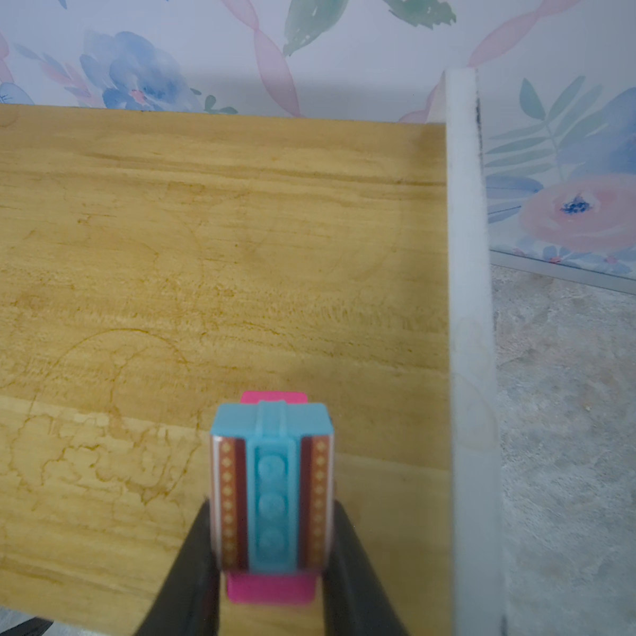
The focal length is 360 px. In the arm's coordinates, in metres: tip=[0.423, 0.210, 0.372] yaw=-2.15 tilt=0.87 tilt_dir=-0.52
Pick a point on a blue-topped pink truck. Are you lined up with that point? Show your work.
Blue-topped pink truck: pixel (272, 484)
Spot straight below the gripper: (265, 520)
Offset right in the image ≈ 0.004 m
Offset up in the image ≈ 0.009 m
Image right, in the arm's axes = (cos(yaw), sin(yaw)) = (cos(-2.15), sin(-2.15)) = (-0.547, -0.837)
Image up, in the arm's axes = (-sin(yaw), cos(yaw)) = (0.837, -0.547)
Move = offset right × image right + offset up × image up = 0.004 × (-0.547, -0.837) + 0.009 × (0.837, -0.547) = (0.005, -0.008) m
Target = tip + move = (0.423, 0.210) + (0.005, -0.008) = (0.428, 0.202) m
Length of the move = √(0.005² + (-0.008)²) = 0.009 m
Lined up (within 0.02 m)? 0.009 < 0.02, so yes
